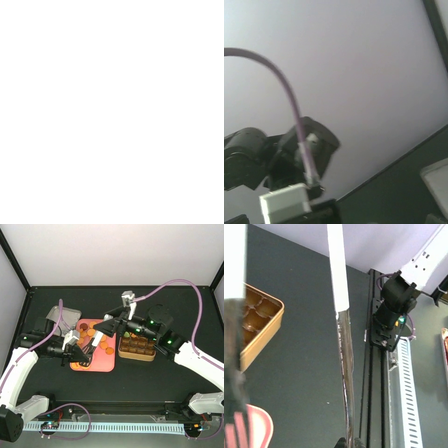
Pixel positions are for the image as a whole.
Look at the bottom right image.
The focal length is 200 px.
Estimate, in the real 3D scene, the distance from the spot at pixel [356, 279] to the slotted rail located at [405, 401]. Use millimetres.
445
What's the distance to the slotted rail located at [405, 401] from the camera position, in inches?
16.4
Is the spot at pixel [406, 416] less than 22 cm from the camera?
no
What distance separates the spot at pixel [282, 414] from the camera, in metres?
0.326
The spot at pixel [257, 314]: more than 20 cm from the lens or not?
yes
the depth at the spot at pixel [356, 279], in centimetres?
70.1
